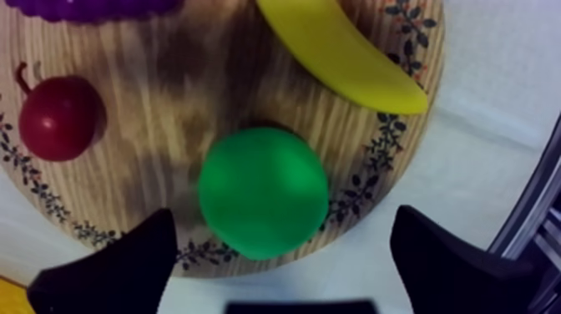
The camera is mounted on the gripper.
Please tell me whether the board or the pear is farther from the camera.
=> The board
The pear: how wide?
=> 6.7 centimetres
